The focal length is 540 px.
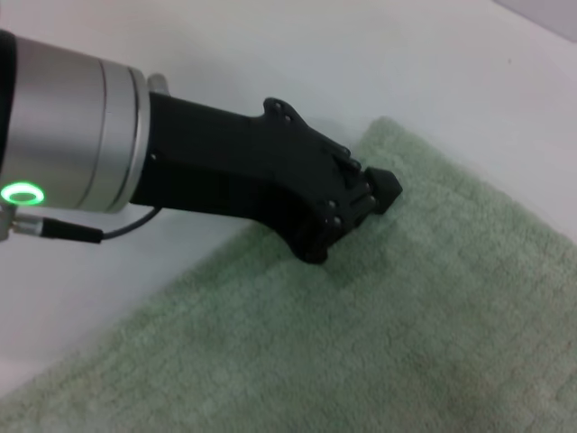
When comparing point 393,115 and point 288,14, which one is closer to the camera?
point 393,115

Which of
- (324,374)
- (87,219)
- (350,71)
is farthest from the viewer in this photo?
(350,71)

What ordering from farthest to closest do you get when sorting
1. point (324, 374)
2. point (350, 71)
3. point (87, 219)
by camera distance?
point (350, 71)
point (87, 219)
point (324, 374)

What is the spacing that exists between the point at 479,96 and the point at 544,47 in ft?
0.218

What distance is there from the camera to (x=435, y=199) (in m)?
0.292

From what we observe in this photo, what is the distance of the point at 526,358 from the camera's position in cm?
24.4

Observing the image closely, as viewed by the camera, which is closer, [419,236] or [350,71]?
[419,236]

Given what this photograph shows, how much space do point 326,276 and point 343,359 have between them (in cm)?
4.3

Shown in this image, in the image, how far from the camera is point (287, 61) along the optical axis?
374 millimetres

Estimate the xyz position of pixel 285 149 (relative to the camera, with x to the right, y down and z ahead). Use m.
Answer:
(-0.004, -0.031, 0.248)

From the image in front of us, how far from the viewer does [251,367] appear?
0.251 meters

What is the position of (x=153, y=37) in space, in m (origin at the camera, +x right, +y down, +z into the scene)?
(-0.103, -0.132, 0.402)

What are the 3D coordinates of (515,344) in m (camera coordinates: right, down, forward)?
(0.099, 0.057, 0.248)

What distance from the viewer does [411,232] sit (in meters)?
0.283

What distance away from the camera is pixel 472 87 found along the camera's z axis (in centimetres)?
34.0

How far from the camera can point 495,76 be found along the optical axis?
0.346 meters

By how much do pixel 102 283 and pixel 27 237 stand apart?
0.056 m

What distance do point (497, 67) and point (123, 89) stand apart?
24.8 cm

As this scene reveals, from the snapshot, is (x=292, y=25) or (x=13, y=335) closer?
(x=13, y=335)

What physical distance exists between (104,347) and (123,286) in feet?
0.113

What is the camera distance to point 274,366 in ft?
0.822

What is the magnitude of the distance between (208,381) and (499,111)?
0.226 m

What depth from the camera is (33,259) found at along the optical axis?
29.8 cm
